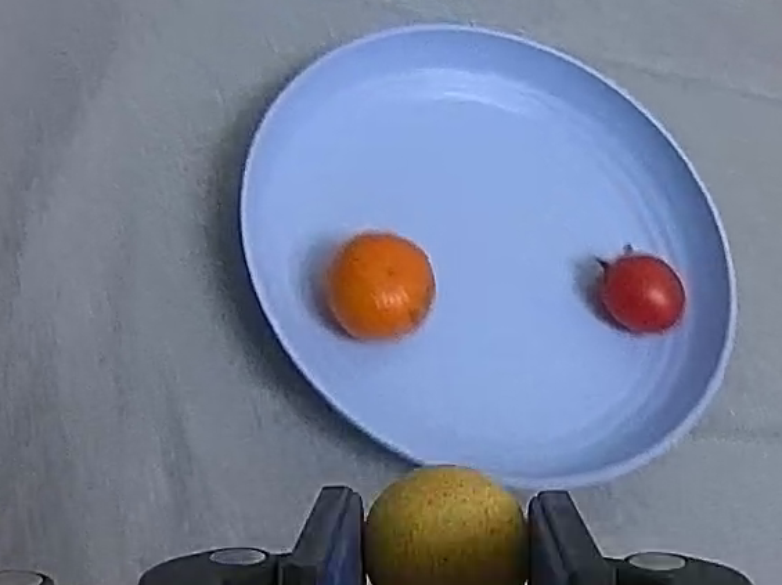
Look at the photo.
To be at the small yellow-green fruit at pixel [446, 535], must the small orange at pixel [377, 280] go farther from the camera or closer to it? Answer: closer
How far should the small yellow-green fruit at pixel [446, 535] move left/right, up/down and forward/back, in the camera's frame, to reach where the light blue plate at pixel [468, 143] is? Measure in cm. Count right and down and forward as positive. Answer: +0.8, -8.5, +28.6
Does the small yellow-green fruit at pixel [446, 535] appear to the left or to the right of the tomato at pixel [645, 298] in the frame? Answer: left
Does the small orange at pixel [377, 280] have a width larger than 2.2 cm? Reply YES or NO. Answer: YES
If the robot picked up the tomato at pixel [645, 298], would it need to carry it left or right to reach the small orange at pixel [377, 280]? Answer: left
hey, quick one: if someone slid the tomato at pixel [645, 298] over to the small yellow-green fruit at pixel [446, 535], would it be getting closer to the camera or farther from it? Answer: closer
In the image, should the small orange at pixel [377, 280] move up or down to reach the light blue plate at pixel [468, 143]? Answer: up
